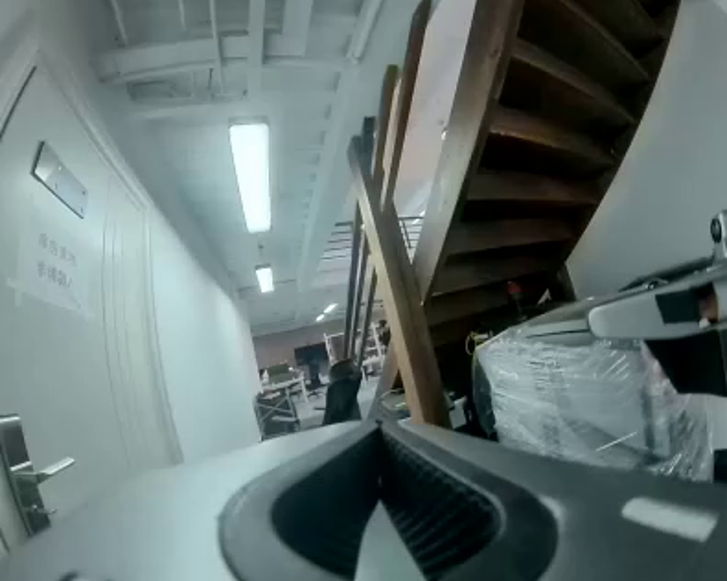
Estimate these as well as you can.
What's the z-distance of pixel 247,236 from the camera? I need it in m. 2.812 metres
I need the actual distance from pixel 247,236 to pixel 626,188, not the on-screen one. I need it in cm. 317.0 centimetres
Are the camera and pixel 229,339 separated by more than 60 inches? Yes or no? Yes
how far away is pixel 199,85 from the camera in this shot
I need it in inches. 42.3 inches
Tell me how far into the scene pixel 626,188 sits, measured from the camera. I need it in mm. 1156 millimetres
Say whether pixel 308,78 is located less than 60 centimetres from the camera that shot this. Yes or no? No
